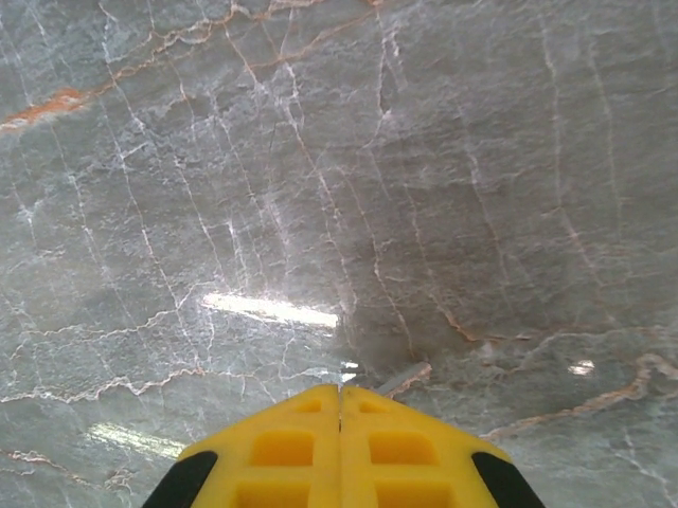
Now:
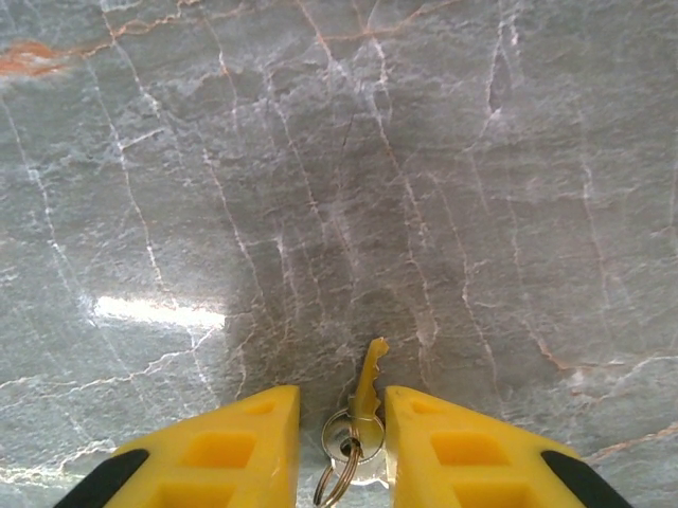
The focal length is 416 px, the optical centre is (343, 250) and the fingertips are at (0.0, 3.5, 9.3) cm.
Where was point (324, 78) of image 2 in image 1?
[252, 97]
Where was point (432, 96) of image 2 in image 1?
[334, 104]
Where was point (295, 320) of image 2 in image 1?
[245, 288]
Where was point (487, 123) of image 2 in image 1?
[380, 122]
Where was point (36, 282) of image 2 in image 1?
[76, 255]
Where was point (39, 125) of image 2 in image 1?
[73, 144]
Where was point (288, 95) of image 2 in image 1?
[228, 112]
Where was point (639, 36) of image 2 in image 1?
[505, 38]
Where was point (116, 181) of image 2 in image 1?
[120, 182]
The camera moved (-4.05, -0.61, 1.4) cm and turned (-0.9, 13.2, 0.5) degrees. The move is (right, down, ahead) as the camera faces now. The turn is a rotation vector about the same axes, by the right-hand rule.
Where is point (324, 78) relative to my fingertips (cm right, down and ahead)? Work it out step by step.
In image 1: (252, 97)
Lens distortion: small
Corrected for the turn = (252, 97) rotated by (0.9, -13.2, -0.5) degrees = (142, 78)
Parallax in x = 142 - 324 = -182 px
Pixels from centre = 142 - 343 = -201 px
Depth = (focal length * move right - pixels from centre * move ahead) / parallax = (416 * (-4.05) - (-201) * 1.4) / (-182) = (-1684.8 - (-281.4)) / (-182) = -1403.4 / (-182) = 7.7 cm
Right of the camera = (x - centre x) * depth / focal length = (324 - 343) * 7.7 / 416 = -0.4 cm
Down from the camera = (y - centre y) * depth / focal length = (78 - 250) * 7.7 / 416 = -3.2 cm
From the fingertips = (right, down, depth) - fingertips = (-0.4, -3.2, 7.7) - (0.0, 3.5, 9.3) = (-0.4, -6.7, -1.6) cm
Between the fingers? no
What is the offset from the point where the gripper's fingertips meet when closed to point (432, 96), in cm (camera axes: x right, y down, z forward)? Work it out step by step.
In image 1: (334, 104)
Lens distortion: small
Corrected for the turn = (334, 104) rotated by (0.9, -13.2, -0.5) degrees = (234, 92)
Parallax in x = 234 - 432 = -198 px
Pixels from centre = 234 - 343 = -109 px
Depth = (focal length * move right - pixels from centre * move ahead) / parallax = (416 * (-4.05) - (-109) * 1.4) / (-198) = (-1684.8 - (-152.6)) / (-198) = -1532.2 / (-198) = 7.7 cm
Right of the camera = (x - centre x) * depth / focal length = (432 - 343) * 7.7 / 416 = 1.6 cm
Down from the camera = (y - centre y) * depth / focal length = (96 - 250) * 7.7 / 416 = -2.9 cm
From the fingertips = (right, down, depth) - fingertips = (1.6, -2.9, 7.7) - (0.0, 3.5, 9.3) = (1.6, -6.4, -1.6) cm
Between the fingers? no
